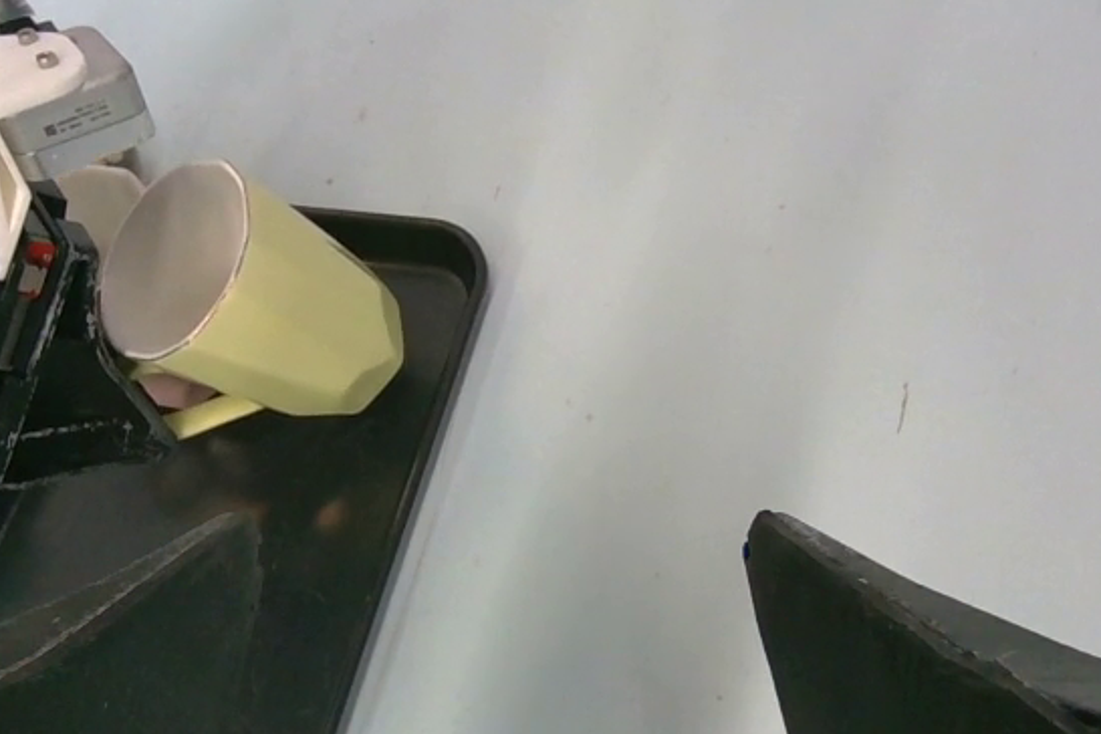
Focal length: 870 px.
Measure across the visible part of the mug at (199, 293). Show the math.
Real size ≈ 12.1 cm
Edge pixels: (119, 229), (349, 413)
Apparent size = √((349 − 119)² + (413 − 229)²) = 295 px
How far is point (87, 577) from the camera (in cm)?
43.0
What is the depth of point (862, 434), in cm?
37.9
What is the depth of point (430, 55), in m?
0.540
